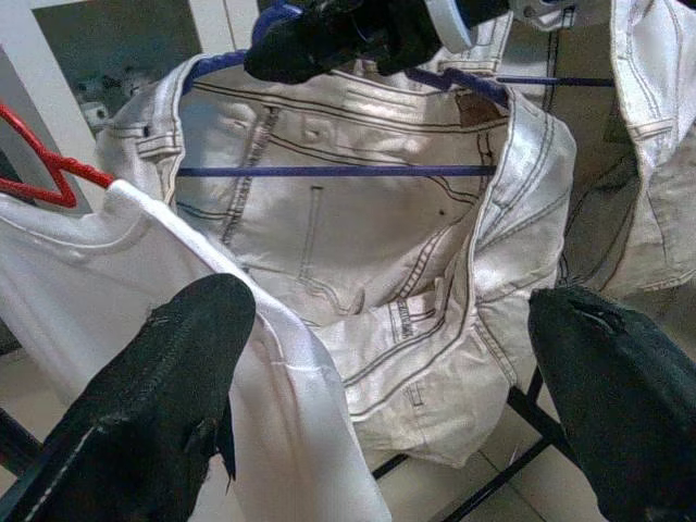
Query: what is distance of point 308,355 to the camera
(A) 14.3 inches
(B) 7.1 inches
Result: B
Query: What's the camera depth reading for point 653,408?
(A) 1.3 inches
(B) 0.3 inches
(C) 0.7 inches
(D) 2.5 inches
Result: D
Query: If you measured straight from point 614,62 to point 498,206 with a ruler, what would you get?
(A) 13.7 inches
(B) 7.4 inches
Result: B
Query: is point 160,483 more distant from the lens than point 285,191
(A) Yes
(B) No
Result: B
Query: Which one's nearer, point 614,62 or point 498,206?
(A) point 614,62
(B) point 498,206
Result: B
Query: need distance point 308,355 to point 653,408
(A) 2.9 inches
(B) 5.2 inches
Result: B
Query: distance camera point 158,423
(A) 2.5 inches
(B) 0.5 inches
(C) 5.3 inches
(D) 1.1 inches
Result: A
Query: Q: distance between point 160,483 and point 285,191?
(A) 12.0 inches
(B) 5.7 inches
(C) 8.3 inches
Result: A
